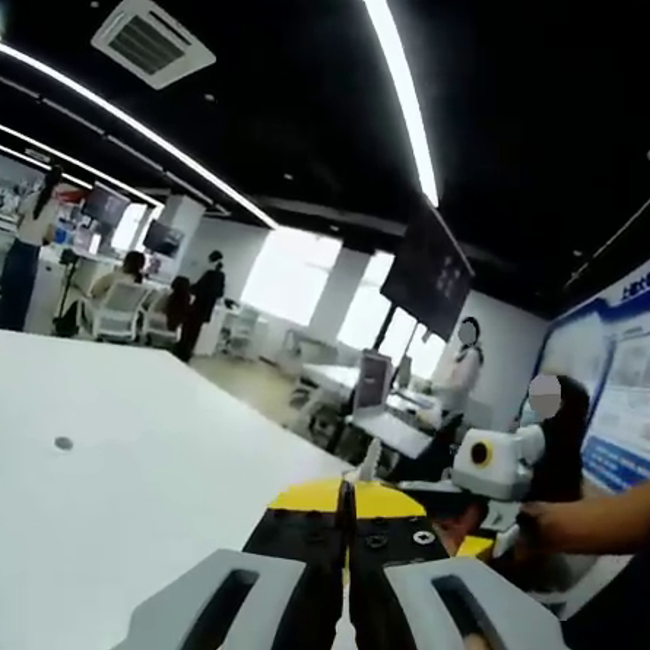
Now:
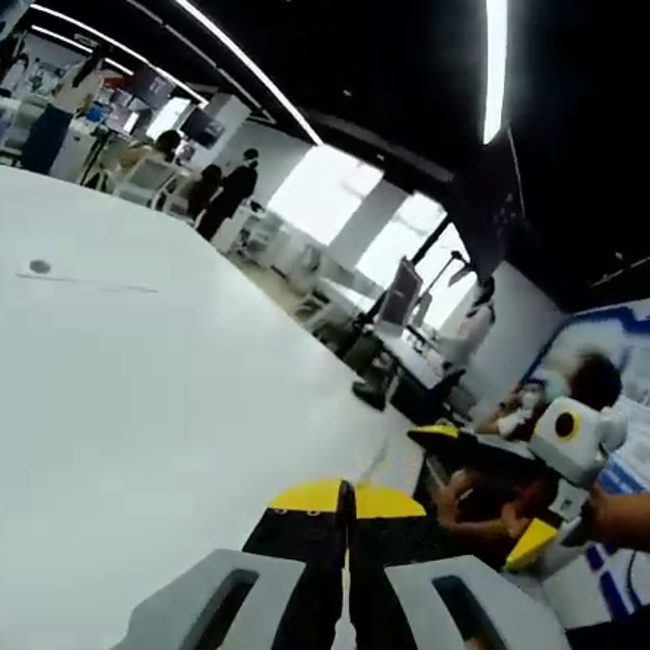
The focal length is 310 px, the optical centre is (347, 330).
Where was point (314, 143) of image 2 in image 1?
[271, 228]
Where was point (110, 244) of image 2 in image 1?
[112, 401]
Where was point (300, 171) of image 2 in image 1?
[263, 257]
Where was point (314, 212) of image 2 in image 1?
[286, 295]
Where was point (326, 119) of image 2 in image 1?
[276, 202]
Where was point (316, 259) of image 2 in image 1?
[297, 342]
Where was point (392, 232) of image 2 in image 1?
[363, 297]
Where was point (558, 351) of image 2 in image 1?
[549, 360]
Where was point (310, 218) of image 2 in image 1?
[284, 302]
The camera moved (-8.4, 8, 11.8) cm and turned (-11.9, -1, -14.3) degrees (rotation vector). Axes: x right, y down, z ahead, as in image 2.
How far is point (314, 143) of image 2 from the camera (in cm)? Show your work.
Same point in image 1: (271, 228)
Lens distortion: too large to triangulate
Depth by eye ≈ 453.3 cm
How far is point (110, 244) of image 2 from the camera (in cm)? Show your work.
Same point in image 1: (112, 401)
Lens distortion: too large to triangulate
Depth by eye ≈ 47.8 cm
